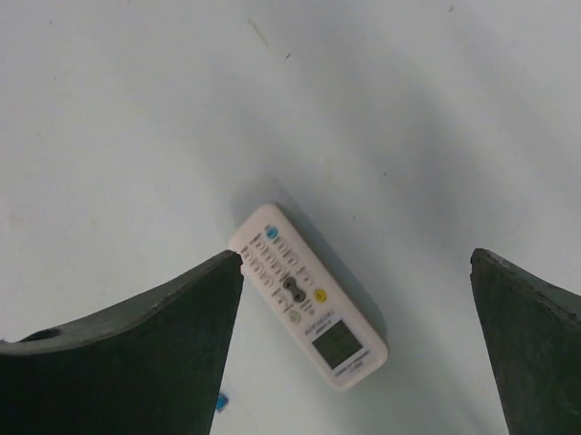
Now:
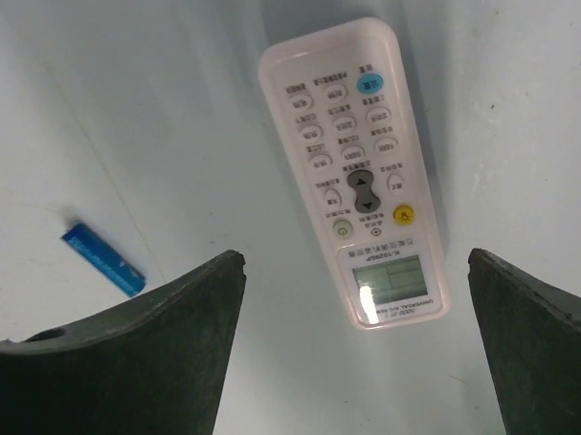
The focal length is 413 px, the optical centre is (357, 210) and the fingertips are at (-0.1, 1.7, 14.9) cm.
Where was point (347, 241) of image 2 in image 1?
[300, 324]
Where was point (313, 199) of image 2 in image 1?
[273, 304]
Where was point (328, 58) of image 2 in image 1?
[252, 230]
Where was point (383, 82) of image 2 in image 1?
[277, 229]
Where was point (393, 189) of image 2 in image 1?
[306, 282]
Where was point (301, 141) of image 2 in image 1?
[255, 274]
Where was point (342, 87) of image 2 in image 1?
[260, 240]
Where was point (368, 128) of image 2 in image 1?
[280, 254]
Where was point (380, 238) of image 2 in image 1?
[316, 315]
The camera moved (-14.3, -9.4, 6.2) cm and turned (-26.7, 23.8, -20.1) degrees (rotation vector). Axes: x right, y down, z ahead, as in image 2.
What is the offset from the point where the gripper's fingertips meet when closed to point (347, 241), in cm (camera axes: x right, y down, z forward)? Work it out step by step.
Same point in image 1: (300, 324)
Lens distortion: small
With the camera's turn undone = (300, 324) rotated by (26.7, -23.8, 20.1) degrees = (96, 65)
Shift in x = 96 − 347 = -251 px
Pixels from centre = 96 − 357 = -261 px
Depth = (focal length × move right − pixels from centre × move ahead) ÷ shift = (413 × (-14.3) − (-261) × 6.2) ÷ (-251) = (-5905.9 − (-1618.2)) ÷ (-251) = -4287.7 ÷ (-251) = 17.1 cm
Right of the camera = (x − centre x) × depth ÷ focal length = (347 − 357) × 17.1 ÷ 413 = -0.4 cm
Down from the camera = (y − centre y) × depth ÷ focal length = (241 − 210) × 17.1 ÷ 413 = 1.3 cm
From the fingertips = (right, down, depth) − fingertips = (-0.4, 1.3, 17.1) − (-0.1, 1.7, 14.9) = (-0.3, -0.4, 2.2) cm
Between the fingers? no
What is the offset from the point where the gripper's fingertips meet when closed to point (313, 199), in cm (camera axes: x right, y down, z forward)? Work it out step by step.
Same point in image 1: (273, 304)
Lens distortion: small
With the camera's turn undone = (273, 304) rotated by (26.7, -23.8, 20.1) degrees = (63, 28)
Shift in x = 63 − 313 = -250 px
Pixels from centre = 63 − 357 = -294 px
Depth = (focal length × move right − pixels from centre × move ahead) ÷ shift = (413 × (-14.3) − (-294) × 6.2) ÷ (-250) = (-5905.9 − (-1822.8)) ÷ (-250) = -4083.1 ÷ (-250) = 16.3 cm
Right of the camera = (x − centre x) × depth ÷ focal length = (313 − 357) × 16.3 ÷ 413 = -1.7 cm
Down from the camera = (y − centre y) × depth ÷ focal length = (199 − 210) × 16.3 ÷ 413 = -0.4 cm
From the fingertips = (right, down, depth) − fingertips = (-1.7, -0.4, 16.3) − (-0.1, 1.7, 14.9) = (-1.6, -2.1, 1.4) cm
Between the fingers? no
